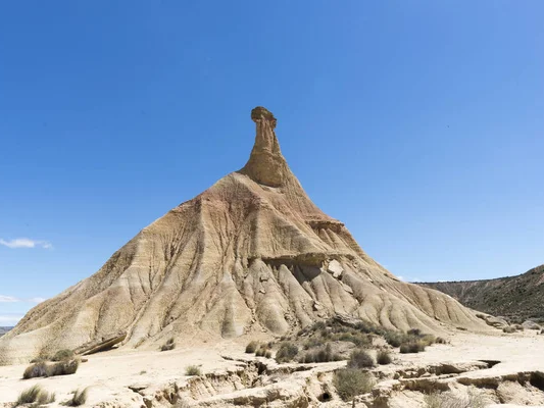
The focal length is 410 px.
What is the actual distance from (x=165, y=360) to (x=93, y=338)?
14192 millimetres

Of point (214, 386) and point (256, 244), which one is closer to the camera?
point (214, 386)

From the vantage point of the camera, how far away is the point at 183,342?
30376mm

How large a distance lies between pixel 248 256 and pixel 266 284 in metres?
5.23

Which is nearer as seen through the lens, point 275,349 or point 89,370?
point 89,370

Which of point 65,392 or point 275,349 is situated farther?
point 275,349

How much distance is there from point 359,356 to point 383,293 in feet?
90.2

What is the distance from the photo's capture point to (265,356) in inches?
851

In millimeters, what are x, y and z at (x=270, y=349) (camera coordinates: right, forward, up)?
(-67, 24721, -8831)

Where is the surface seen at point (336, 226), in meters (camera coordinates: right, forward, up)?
(8.54, 54.49, -3.08)

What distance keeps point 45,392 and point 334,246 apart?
41629mm

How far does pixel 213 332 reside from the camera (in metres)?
32.8

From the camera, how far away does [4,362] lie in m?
27.5

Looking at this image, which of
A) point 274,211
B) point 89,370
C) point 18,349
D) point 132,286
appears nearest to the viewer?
point 89,370

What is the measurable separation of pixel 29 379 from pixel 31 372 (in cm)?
65

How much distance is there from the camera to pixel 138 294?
3886cm

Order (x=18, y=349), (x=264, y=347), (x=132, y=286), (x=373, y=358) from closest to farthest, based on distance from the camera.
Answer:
(x=373, y=358) < (x=264, y=347) < (x=18, y=349) < (x=132, y=286)

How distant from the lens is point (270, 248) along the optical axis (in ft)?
149

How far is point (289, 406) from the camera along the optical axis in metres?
9.43

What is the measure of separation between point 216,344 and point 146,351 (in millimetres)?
5051

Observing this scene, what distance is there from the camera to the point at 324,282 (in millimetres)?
41274

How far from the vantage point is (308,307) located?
37.2 meters

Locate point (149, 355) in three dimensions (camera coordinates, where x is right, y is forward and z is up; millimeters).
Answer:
(-7695, 25409, -9534)
